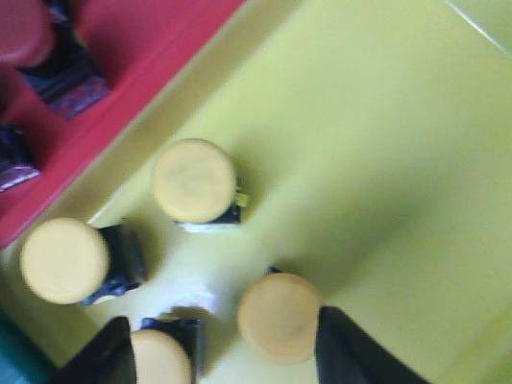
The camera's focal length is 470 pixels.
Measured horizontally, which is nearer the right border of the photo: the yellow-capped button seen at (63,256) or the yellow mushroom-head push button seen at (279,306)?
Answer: the yellow mushroom-head push button
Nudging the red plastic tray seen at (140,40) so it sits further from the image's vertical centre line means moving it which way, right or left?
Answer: left
